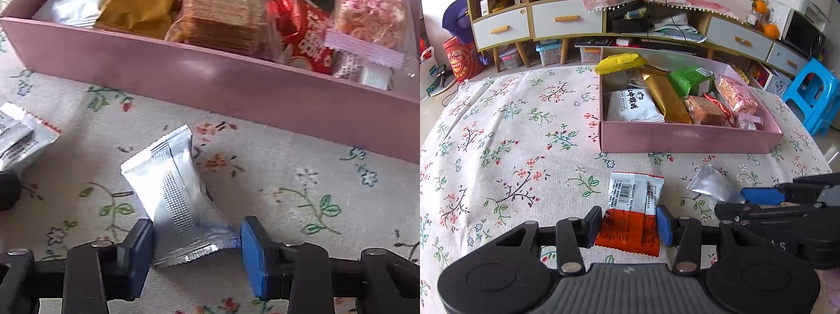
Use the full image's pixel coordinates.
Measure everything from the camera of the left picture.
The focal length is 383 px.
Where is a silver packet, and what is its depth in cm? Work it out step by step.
Position in the image: (179, 187)
Edges: (159, 138), (200, 257)
Apparent span = √((200 - 159)² + (257 - 138)²) = 126 px
Physical span ≈ 4.9 cm
Depth = focal length × physical span / apparent span = 383 × 4.9 / 126 = 14.9 cm
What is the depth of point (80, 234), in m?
0.163
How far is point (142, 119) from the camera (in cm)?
19.7
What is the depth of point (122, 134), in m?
0.193
